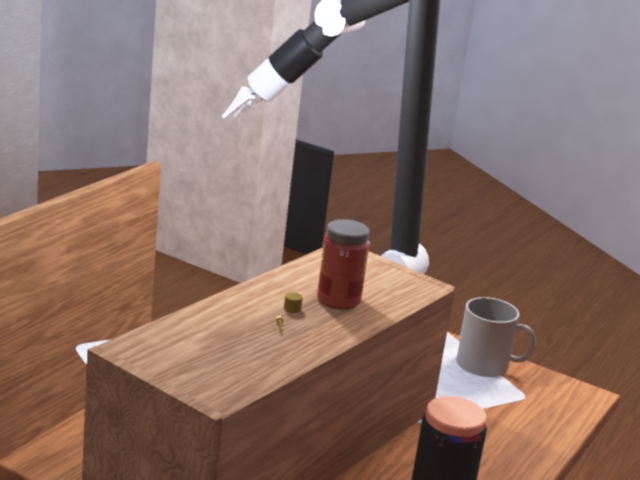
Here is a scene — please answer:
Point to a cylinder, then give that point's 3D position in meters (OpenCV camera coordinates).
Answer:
(293, 302), at (-0.036, 0.085, 1.607)

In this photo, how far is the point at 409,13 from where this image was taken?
1836 mm

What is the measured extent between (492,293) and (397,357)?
2611 millimetres

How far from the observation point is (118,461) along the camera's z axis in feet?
4.861

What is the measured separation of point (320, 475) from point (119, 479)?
0.277 m

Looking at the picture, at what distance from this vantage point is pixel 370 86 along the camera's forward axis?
17.432 feet

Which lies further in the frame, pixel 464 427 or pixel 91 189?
pixel 91 189

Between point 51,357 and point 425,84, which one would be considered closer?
point 425,84

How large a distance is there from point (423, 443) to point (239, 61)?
2.408 meters

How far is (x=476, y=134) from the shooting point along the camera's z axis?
5.448 metres

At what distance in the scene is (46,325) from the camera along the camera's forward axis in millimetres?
2166

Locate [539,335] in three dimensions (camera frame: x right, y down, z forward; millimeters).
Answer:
(741, 322, 3966)

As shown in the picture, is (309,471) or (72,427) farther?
(72,427)

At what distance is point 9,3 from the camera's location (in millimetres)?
3677

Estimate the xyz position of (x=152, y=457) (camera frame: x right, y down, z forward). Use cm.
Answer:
(-20.5, 26.6, 143.8)

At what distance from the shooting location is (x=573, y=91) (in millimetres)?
4797

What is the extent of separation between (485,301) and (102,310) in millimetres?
777

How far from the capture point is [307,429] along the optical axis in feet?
4.999
